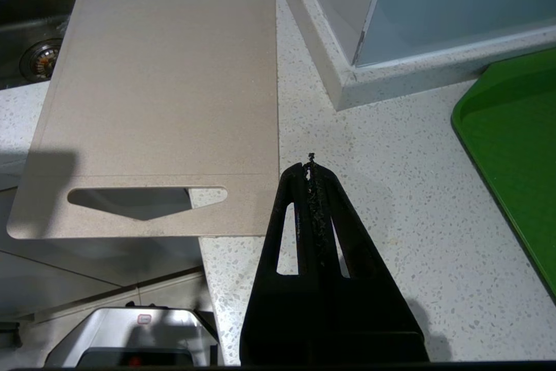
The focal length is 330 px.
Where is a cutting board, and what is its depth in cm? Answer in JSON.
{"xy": [159, 116], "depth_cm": 35.2}
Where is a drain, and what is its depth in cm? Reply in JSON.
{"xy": [40, 55], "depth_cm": 65.2}
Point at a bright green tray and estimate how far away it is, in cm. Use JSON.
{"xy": [527, 119], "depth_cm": 36.2}
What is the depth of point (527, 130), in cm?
35.6
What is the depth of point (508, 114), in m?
0.36
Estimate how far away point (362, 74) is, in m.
0.33
